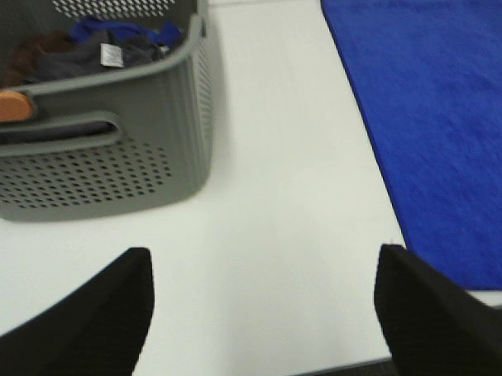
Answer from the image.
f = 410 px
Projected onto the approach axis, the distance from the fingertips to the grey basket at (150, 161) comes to 25.1 cm.
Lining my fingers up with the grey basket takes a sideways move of 10.0 cm to the left.
